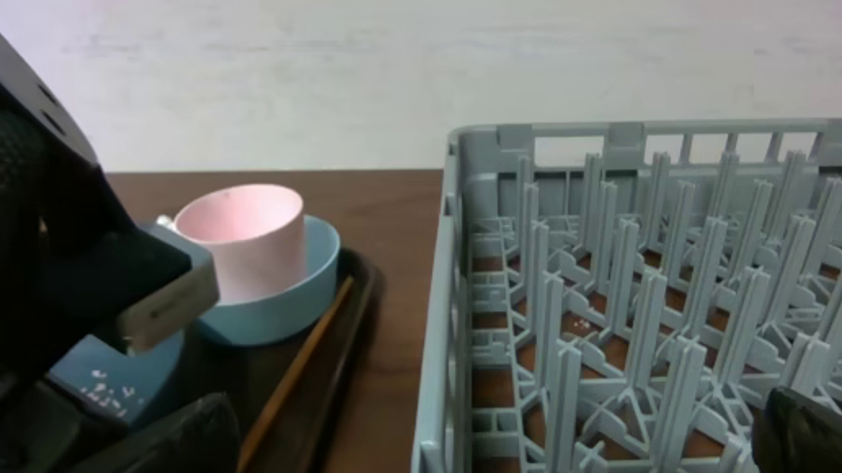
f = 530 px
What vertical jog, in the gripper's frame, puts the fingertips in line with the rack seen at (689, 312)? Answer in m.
0.109m down
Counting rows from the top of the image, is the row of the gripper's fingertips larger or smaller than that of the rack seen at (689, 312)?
larger
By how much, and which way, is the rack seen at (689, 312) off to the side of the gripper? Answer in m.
0.127m to the right
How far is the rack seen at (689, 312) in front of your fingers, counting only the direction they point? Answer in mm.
219mm
